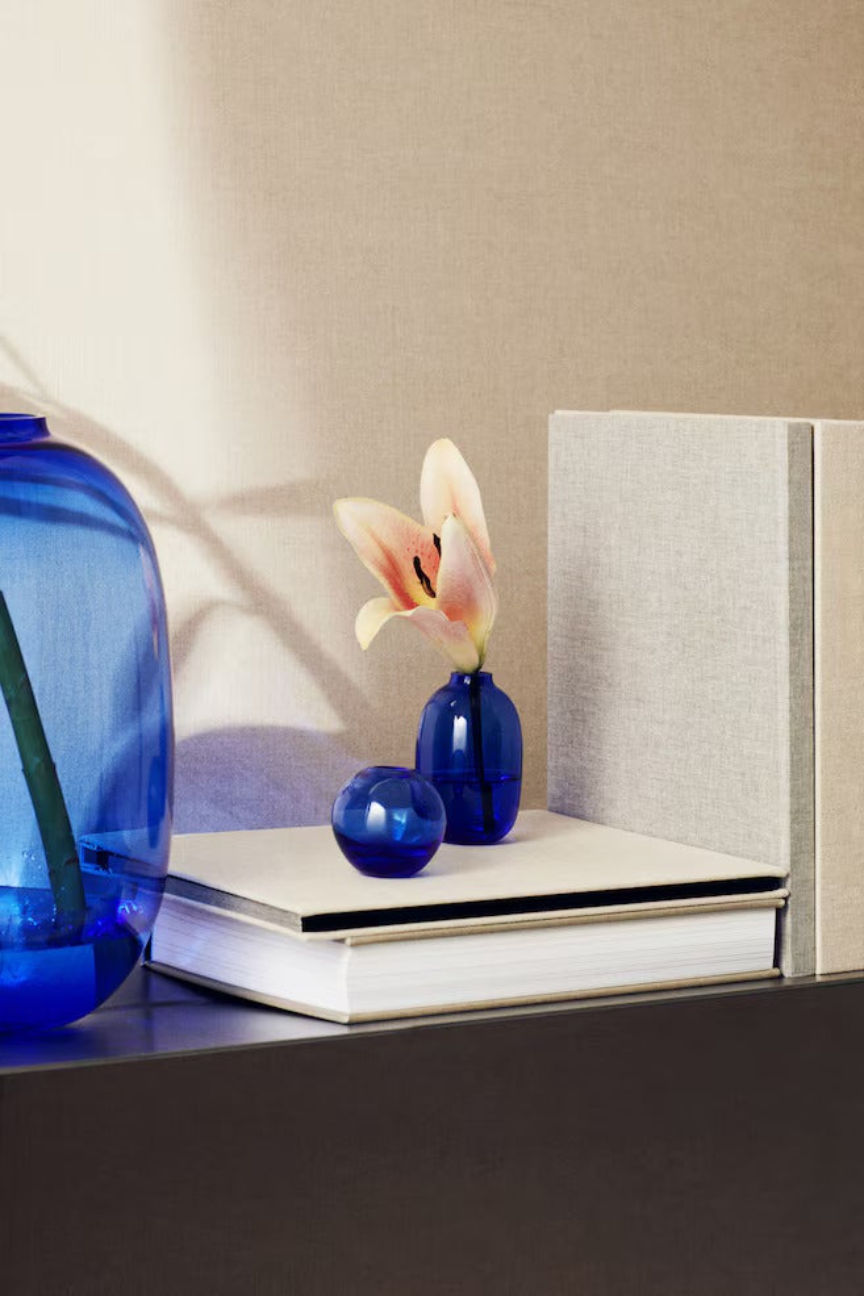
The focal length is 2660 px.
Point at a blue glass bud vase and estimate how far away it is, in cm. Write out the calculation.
Position in the image: (472, 757)
Endpoints: (463, 674), (483, 844)
Apparent span = √((483 − 463)² + (844 − 674)²) = 171 px
Actual span ≈ 8.7 cm
Depth = focal length × actual span ÷ apparent span = 2660 × 8.7 ÷ 171 = 135.3 cm
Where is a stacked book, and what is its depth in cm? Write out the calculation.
Position in the image: (460, 920)
Endpoints: (155, 925), (776, 915)
Apparent span = √((776 − 155)² + (925 − 915)²) = 621 px
Actual span ≈ 29.0 cm
Depth = focal length × actual span ÷ apparent span = 2660 × 29.0 ÷ 621 = 124.2 cm
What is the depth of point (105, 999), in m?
1.210
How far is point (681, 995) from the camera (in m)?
1.243
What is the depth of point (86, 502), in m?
1.175
